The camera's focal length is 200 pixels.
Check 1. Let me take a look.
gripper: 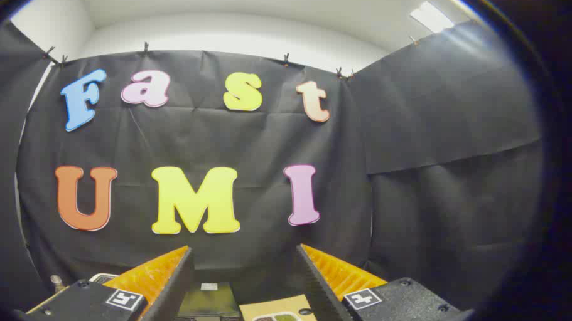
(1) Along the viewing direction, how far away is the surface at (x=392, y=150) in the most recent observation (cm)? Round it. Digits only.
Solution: 93
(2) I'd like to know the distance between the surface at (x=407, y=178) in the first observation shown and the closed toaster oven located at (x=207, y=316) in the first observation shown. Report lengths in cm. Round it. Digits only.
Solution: 98
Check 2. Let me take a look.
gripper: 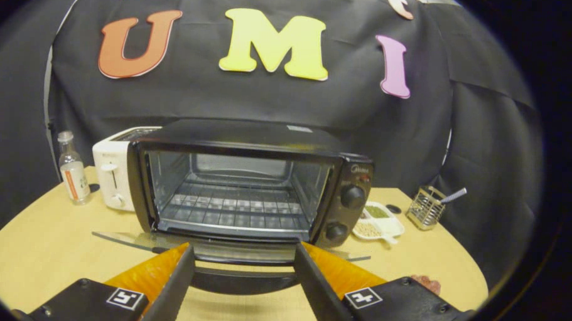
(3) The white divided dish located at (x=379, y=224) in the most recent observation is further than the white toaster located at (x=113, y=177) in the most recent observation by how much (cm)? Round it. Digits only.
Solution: 13
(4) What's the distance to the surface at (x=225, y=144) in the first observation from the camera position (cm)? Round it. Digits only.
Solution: 82
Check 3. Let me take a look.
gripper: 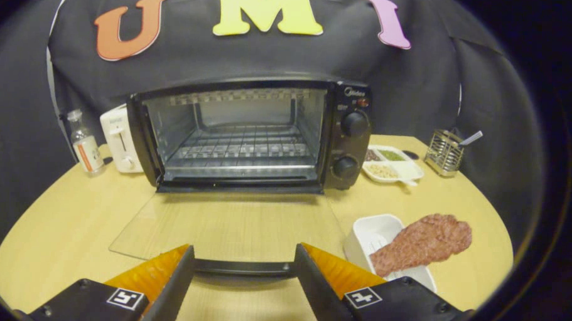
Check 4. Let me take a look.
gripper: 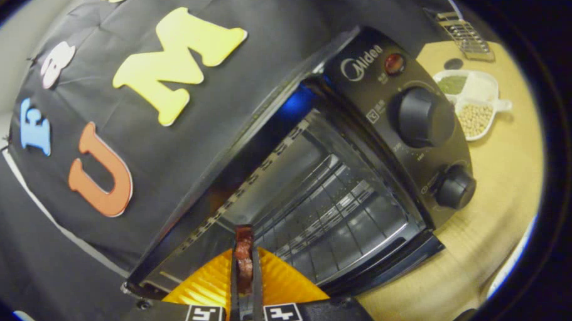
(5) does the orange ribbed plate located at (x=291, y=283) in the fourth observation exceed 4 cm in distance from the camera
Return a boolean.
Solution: True
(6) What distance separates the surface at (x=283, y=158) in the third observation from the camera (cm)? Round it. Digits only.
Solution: 34
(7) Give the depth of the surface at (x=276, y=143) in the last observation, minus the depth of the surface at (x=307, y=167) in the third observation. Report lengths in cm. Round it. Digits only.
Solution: -21
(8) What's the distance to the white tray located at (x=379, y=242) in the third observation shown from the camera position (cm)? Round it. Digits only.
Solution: 21
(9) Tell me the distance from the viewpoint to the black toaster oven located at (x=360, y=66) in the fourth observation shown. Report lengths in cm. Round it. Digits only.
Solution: 8
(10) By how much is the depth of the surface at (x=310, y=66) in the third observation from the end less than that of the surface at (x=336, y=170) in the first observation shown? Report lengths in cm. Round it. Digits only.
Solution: 39
